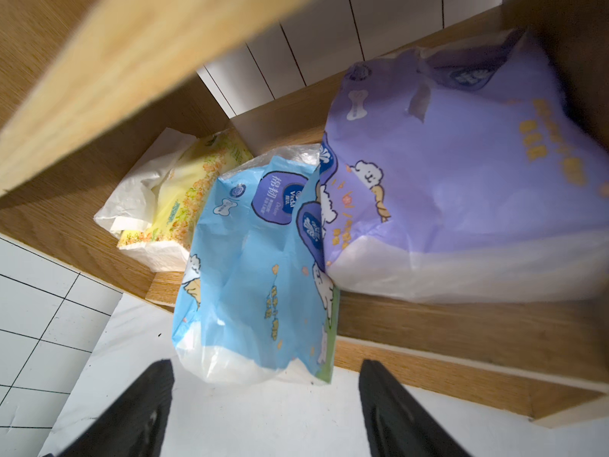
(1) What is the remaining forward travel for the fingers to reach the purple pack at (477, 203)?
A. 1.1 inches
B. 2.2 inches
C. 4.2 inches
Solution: A
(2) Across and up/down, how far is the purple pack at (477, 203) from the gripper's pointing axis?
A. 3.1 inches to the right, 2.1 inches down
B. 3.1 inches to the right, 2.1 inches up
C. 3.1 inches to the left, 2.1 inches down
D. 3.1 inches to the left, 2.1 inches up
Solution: B
